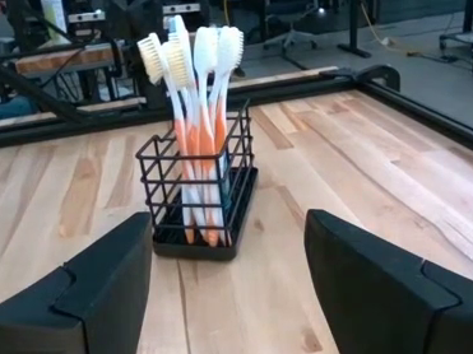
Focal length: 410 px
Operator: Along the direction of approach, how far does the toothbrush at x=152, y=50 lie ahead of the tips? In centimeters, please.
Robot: 21.1
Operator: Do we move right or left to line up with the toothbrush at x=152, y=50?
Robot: left
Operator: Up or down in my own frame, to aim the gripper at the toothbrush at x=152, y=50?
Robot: up
